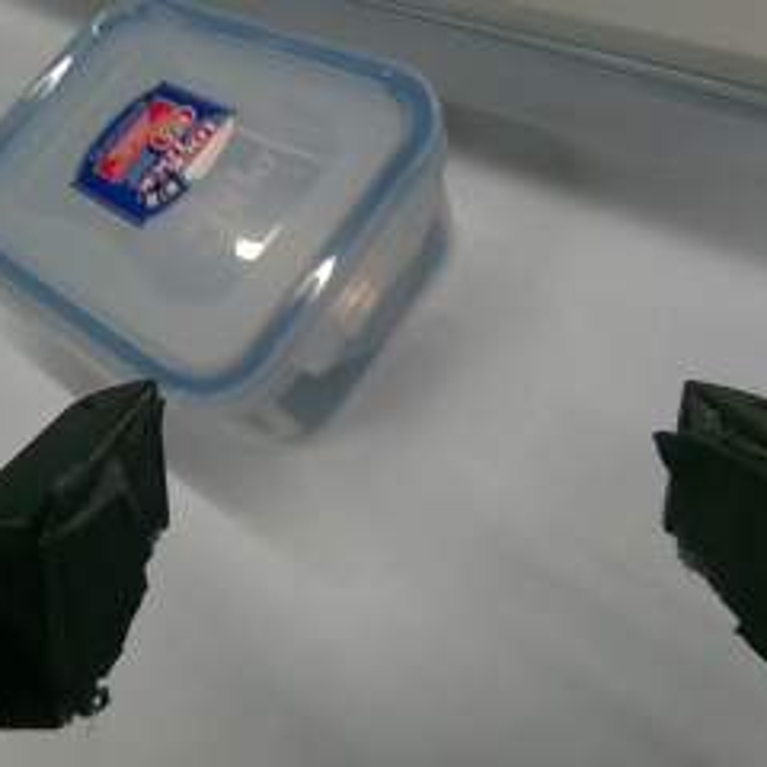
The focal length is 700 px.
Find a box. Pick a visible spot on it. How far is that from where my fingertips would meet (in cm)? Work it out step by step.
Where the fingertips would meet: pixel (411, 423), depth ≈ 11.2 cm
Box: pixel (196, 206), depth ≈ 15.9 cm
Forward = object depth − fingertip depth = 15.9 − 11.2 = 4.7 cm
Right of the fingertips ≈ -4.6 cm
Down from the fingertips ≈ -4.7 cm
Straight-line distance = √(forward² + right² + down²) = √(4.7² + (-4.6)² + (-4.7)²) = 8.1 cm
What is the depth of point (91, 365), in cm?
21.8
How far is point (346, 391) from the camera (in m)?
0.19
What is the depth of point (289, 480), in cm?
18.1
